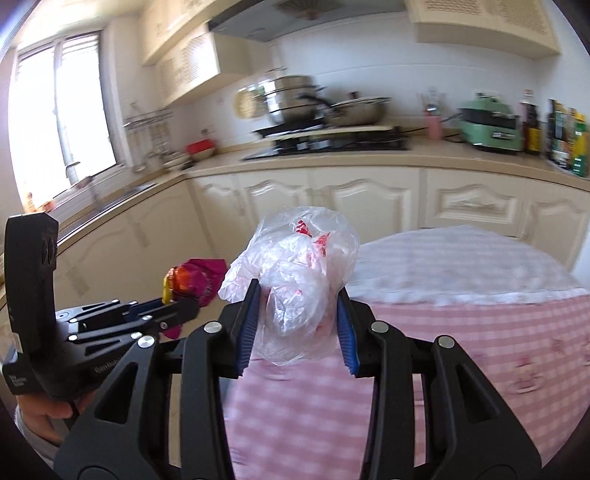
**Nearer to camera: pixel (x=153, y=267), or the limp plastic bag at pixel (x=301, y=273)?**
The limp plastic bag at pixel (x=301, y=273)

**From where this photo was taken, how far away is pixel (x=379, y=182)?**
0.732 metres

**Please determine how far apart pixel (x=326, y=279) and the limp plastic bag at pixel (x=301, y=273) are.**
0.013 metres

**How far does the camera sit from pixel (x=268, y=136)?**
1.039 metres

